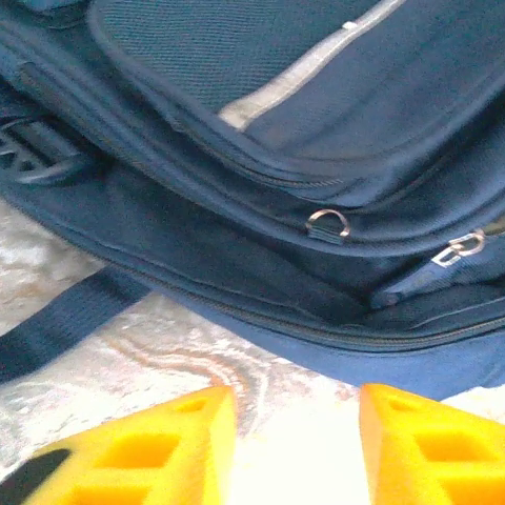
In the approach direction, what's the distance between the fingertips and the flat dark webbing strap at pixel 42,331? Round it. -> ~9 cm
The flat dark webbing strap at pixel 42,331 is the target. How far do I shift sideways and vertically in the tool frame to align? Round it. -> Left: 12 cm and down: 5 cm
